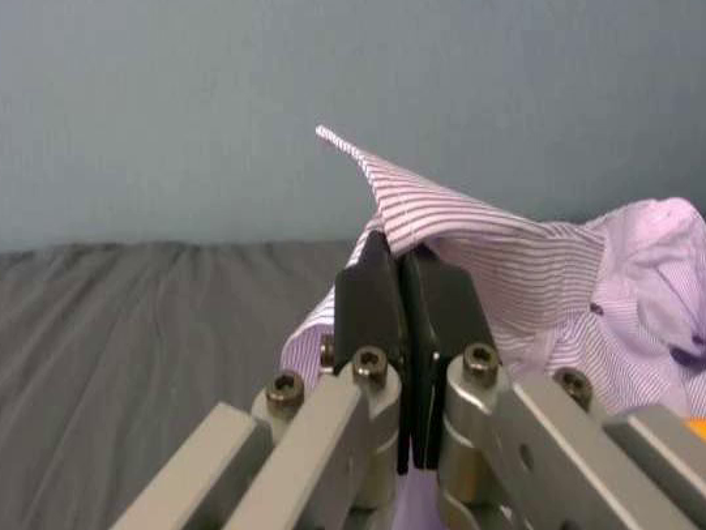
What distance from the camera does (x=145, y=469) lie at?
42.9cm

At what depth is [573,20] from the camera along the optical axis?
0.45m

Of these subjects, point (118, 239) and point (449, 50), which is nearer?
point (449, 50)

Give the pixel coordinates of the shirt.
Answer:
[513,253]

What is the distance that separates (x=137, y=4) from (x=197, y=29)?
69mm

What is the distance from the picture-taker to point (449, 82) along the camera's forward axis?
1.652 feet

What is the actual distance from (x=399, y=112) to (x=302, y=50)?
0.435 ft

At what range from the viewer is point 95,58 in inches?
20.82

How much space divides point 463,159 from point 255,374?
333mm

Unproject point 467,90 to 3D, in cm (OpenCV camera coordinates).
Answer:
(13.7, -15.5, 50.5)

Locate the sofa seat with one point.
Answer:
[95, 338]

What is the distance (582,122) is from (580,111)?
1.3 centimetres

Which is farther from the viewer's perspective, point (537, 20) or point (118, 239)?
point (118, 239)

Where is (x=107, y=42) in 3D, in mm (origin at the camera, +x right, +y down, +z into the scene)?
(-301, -205, 517)

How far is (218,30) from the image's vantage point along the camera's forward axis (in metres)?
0.50

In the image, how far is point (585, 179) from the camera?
552 mm

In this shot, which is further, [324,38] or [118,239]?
[118,239]

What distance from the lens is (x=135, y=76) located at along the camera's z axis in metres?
0.54

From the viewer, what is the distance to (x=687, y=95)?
1.575ft
